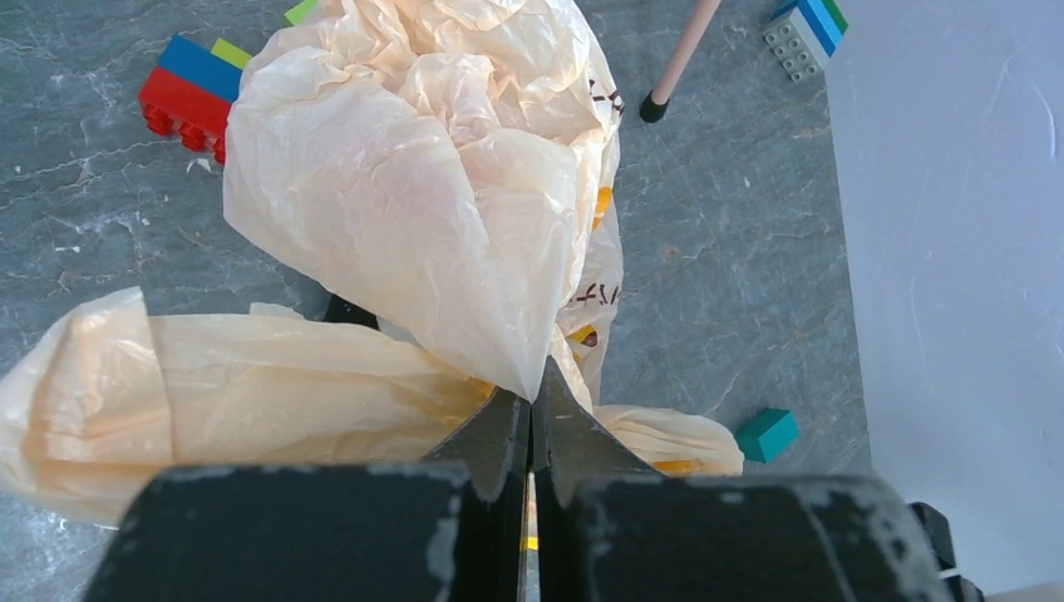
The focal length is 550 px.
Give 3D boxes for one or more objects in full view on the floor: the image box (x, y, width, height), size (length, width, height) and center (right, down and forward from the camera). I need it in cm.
- red toy brick: [138, 66, 93, 97]; [3.9, 2.5, 3.2]; [-17.5, -9.2, 27.9] cm

